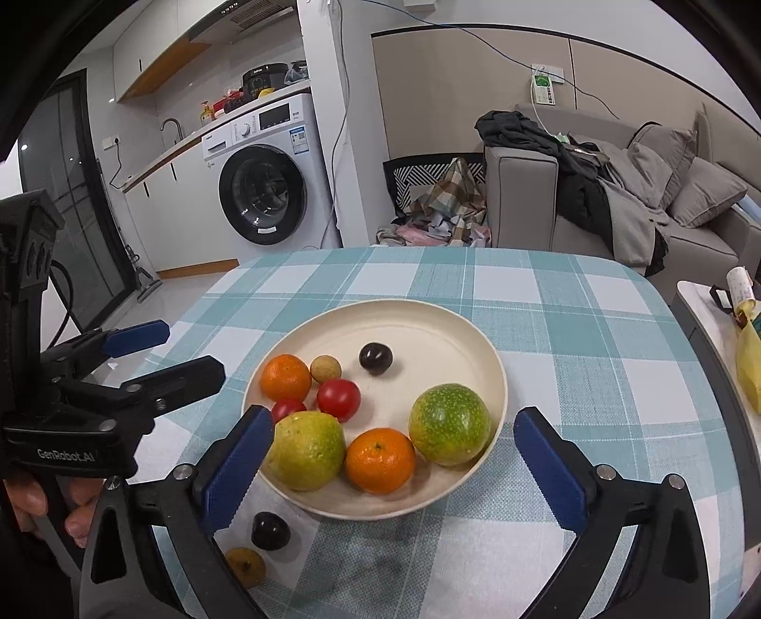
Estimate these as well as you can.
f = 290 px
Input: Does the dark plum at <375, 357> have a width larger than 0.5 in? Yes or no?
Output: yes
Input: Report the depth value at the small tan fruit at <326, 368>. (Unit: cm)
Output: I'd estimate 22.0 cm.
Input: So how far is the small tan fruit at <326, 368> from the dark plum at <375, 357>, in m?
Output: Close to 0.039 m.
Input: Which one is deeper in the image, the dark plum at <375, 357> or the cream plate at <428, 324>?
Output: The cream plate is further.
